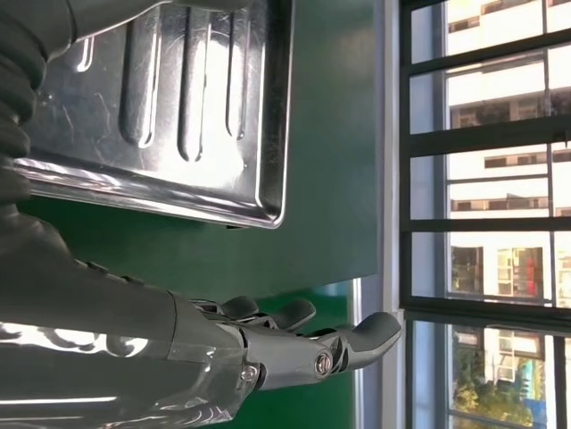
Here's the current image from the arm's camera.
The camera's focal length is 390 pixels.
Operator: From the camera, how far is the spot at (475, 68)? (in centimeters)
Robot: 298.1 cm
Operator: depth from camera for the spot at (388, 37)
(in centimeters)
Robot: 297.5 cm
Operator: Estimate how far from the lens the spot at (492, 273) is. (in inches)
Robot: 111.5 in
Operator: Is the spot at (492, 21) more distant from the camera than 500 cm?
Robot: No
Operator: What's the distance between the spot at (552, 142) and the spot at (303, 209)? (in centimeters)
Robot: 279.9 cm
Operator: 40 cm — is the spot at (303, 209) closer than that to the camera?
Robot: No
